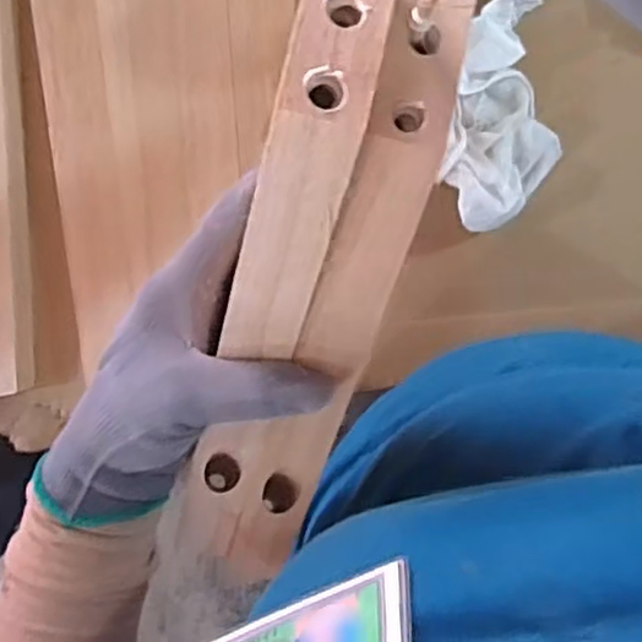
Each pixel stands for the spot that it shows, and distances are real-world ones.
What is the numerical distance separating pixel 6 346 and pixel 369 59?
504 mm

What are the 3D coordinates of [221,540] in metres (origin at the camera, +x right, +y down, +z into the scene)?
(-0.047, 0.107, 0.401)

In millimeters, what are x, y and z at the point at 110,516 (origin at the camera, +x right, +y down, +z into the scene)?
(-90, 84, 357)

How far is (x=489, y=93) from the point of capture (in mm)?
579

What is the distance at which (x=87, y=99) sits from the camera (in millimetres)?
625

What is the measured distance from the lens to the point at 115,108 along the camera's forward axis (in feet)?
2.035

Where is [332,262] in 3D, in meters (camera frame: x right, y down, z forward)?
(0.005, -0.022, 0.282)

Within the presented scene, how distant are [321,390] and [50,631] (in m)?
0.166

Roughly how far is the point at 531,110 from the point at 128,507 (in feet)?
1.338

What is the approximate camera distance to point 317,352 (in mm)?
308

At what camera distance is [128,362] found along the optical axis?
0.326 metres

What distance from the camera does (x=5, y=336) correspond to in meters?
0.658

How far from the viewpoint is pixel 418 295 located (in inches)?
23.49

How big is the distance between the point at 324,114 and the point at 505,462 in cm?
18.5

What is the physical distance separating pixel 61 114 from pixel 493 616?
52.8cm

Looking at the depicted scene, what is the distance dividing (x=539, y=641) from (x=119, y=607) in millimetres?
214

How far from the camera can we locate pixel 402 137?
0.822ft

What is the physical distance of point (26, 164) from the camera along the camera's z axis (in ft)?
2.170
